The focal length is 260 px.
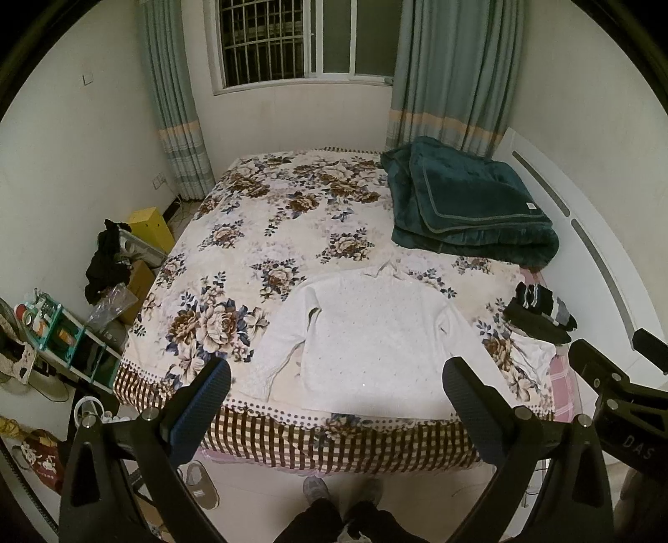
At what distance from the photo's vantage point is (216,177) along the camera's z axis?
197.4cm

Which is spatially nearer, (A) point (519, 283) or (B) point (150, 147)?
(A) point (519, 283)

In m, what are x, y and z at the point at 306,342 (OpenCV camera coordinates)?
(-0.084, 0.182, 0.790)

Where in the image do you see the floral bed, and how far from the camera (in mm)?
(259,234), 1091 mm

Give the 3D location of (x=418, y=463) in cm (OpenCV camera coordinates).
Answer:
(24.9, 51.9, 57.4)

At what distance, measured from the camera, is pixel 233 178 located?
137.3 cm

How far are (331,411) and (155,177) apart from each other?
2175 millimetres

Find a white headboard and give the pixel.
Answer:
(585, 251)

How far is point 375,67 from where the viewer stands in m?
1.237

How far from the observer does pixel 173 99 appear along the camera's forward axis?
122.1 centimetres

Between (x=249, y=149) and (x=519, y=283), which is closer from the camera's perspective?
(x=519, y=283)

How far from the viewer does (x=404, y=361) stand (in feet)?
2.412

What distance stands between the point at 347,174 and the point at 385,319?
2.989 ft

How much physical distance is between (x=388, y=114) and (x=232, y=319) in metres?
1.598

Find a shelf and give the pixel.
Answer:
(63,334)

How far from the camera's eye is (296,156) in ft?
4.894

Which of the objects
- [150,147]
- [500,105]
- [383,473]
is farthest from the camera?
[150,147]

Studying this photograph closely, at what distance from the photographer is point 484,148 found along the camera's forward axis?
1365 mm

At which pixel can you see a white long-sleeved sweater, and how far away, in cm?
(372,334), 79.9 cm

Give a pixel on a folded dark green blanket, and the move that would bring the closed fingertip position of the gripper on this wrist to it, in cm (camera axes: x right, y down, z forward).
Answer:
(464, 205), offset (50.0, -33.7, 71.5)

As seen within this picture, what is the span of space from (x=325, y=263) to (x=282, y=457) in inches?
27.99

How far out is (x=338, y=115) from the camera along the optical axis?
149.0cm

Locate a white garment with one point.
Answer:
(530, 355)
